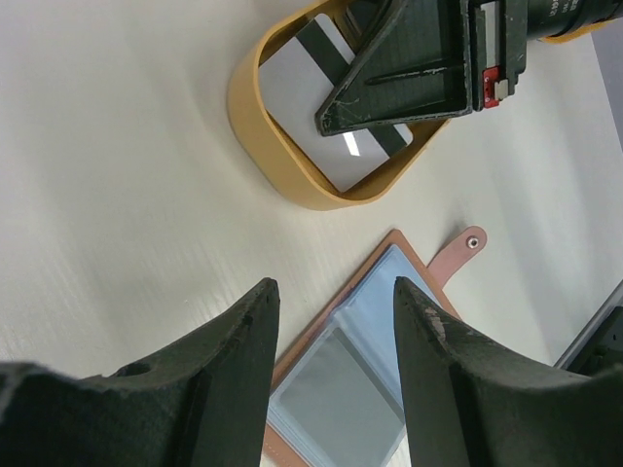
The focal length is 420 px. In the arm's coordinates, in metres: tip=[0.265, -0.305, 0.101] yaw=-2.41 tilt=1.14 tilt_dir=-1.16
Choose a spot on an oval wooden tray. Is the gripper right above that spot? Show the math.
Oval wooden tray: pixel (289, 169)
Spot straight below the gripper: (239, 292)
Offset right in the picture ≈ 0.010 m
Offset up in the picture ≈ 0.061 m
Picture right, in the arm's axes = (cos(yaw), sin(yaw)) = (cos(-2.41), sin(-2.41)) = (-0.744, -0.668)
Picture up, in the arm's axes = (-sin(yaw), cos(yaw)) = (0.668, -0.744)
Move = offset right · picture right + offset up · picture up = 0.010 · (-0.744, -0.668) + 0.061 · (0.668, -0.744) = (0.033, -0.052) m
Target = tip + move = (0.265, -0.305) + (0.033, -0.052) = (0.298, -0.357) m
Distance to move = √(0.033² + (-0.052)²) = 0.062 m
Lined up (within 0.02 m)? 0.062 ≥ 0.02, so no
